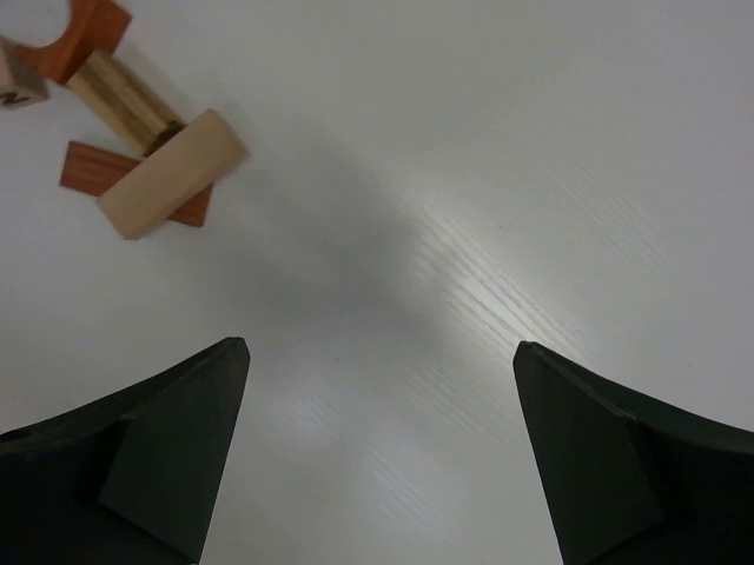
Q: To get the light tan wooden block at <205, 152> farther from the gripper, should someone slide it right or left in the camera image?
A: Left
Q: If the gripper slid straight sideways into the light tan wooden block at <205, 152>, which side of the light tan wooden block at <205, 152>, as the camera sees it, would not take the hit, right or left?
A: Left
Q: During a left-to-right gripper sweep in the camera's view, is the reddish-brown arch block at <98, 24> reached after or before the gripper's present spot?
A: Before
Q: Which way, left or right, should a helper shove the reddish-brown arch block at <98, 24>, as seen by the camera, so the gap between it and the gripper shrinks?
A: Right
